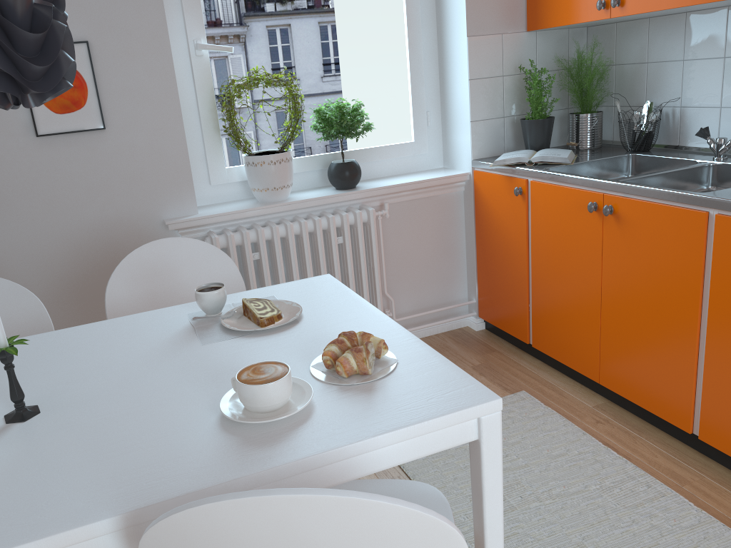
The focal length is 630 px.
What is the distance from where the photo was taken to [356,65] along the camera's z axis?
2.93 metres

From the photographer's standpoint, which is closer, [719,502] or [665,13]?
[719,502]

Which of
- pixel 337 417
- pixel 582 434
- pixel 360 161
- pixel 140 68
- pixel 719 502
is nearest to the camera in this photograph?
pixel 337 417

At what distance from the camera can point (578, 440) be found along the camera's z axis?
2211mm

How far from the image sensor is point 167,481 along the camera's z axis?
35.6 inches

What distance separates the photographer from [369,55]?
2.94m

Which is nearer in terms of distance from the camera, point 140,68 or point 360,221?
point 140,68

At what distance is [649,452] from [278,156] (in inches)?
70.2

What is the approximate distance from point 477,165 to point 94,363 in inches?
82.0

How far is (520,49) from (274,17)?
1.13 metres

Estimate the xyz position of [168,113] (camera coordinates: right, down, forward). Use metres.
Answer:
(-0.71, -0.61, 2.52)

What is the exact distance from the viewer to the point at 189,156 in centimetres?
276

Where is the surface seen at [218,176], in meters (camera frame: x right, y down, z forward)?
(-0.57, -0.40, 2.81)

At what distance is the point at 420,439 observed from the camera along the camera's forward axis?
1.01 meters

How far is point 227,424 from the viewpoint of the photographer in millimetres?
1040

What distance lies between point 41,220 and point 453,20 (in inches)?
77.6

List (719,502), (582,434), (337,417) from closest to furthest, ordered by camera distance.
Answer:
(337,417), (719,502), (582,434)

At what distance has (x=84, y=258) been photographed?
8.31 ft

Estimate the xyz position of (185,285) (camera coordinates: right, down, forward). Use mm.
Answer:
(-504, 57, 1985)

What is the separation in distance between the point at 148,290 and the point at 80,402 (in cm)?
79

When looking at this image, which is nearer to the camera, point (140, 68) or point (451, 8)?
point (140, 68)

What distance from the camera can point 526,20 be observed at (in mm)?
2914

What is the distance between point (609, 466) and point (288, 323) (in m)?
1.27
